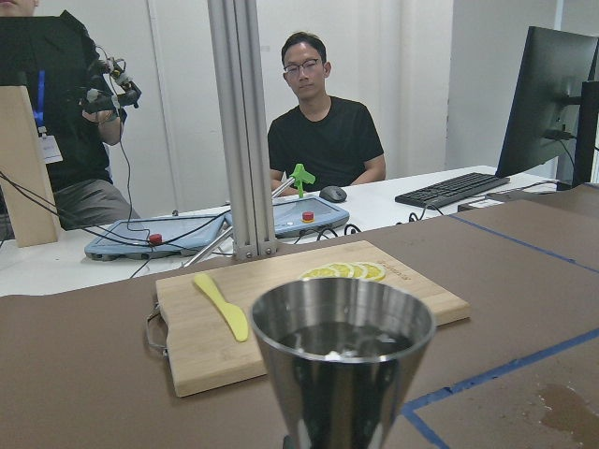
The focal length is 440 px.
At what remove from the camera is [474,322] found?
0.49 meters

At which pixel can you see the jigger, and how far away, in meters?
[341,369], 0.095 meters

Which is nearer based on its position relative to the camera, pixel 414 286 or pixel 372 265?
pixel 414 286

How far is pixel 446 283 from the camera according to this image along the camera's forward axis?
584 mm

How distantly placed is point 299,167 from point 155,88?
4.498ft

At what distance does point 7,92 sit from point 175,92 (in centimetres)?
143.8

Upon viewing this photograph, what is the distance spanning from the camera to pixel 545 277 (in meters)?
0.59

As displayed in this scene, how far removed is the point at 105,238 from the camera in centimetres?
98.8

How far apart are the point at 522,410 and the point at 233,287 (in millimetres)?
346

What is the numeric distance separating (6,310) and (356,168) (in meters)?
1.49

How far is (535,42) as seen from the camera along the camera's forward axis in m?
0.90

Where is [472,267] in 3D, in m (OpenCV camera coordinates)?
(0.250, 0.058, 0.631)

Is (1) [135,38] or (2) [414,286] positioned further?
(1) [135,38]

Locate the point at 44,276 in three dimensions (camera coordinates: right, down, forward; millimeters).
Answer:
(-548, 106, 933)

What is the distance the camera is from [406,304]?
127 mm

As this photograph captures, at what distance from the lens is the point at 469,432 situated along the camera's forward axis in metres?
0.34

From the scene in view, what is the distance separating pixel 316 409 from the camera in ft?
0.34

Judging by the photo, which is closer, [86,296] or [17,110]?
[86,296]
